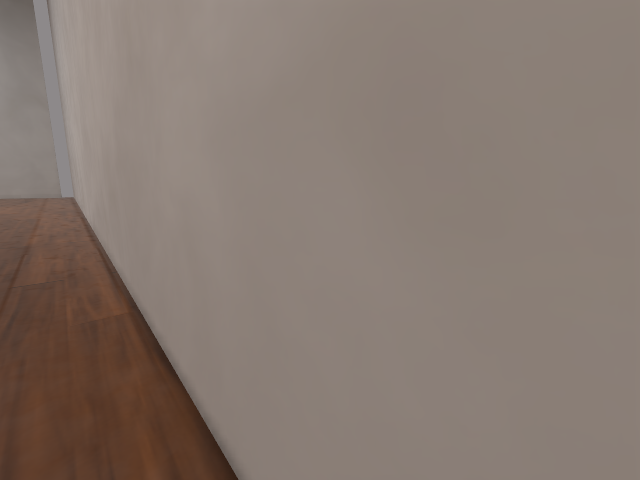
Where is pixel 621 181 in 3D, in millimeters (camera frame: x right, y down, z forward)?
(90, -17, 86)

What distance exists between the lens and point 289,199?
0.213 metres

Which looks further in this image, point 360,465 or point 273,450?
point 273,450

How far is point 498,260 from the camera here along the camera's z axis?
0.113 m

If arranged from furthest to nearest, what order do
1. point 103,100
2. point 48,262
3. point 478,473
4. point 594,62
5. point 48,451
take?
point 48,262 > point 103,100 > point 48,451 > point 478,473 > point 594,62

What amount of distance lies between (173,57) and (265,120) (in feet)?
0.802

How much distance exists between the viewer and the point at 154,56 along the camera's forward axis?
1.405ft

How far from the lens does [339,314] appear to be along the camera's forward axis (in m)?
0.186

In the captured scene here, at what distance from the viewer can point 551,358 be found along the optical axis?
10.4 centimetres

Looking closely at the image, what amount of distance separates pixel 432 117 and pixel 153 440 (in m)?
0.523

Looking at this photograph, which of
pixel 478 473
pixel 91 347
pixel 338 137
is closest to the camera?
pixel 478 473

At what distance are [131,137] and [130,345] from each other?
1.477 feet

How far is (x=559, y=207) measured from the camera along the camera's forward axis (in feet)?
0.320

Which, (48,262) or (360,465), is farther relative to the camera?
(48,262)

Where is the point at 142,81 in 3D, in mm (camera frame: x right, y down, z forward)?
(-305, -272, 497)

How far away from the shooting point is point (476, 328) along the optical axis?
122 mm

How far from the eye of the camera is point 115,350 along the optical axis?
612 mm

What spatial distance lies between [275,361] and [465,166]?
0.714ft

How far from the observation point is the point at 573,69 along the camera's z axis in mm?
91

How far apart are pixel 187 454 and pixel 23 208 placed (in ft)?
11.924

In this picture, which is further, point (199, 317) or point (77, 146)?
point (77, 146)

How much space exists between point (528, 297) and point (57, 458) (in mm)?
566

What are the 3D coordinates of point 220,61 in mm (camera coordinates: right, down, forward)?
(-93, -167, 271)
